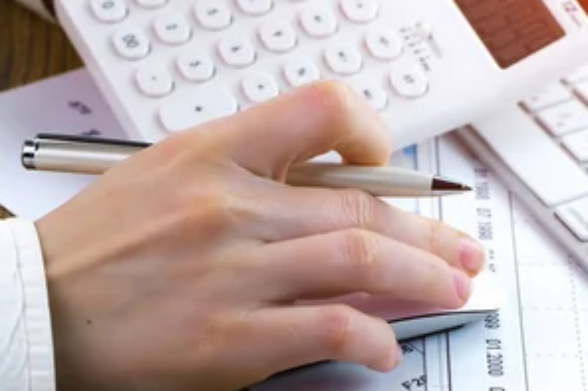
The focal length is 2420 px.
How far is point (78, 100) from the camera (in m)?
0.800
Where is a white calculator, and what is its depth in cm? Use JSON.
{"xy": [366, 2], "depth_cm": 78.3}
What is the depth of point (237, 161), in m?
0.676
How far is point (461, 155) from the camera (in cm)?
77.0
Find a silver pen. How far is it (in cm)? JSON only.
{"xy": [296, 175], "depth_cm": 69.4}
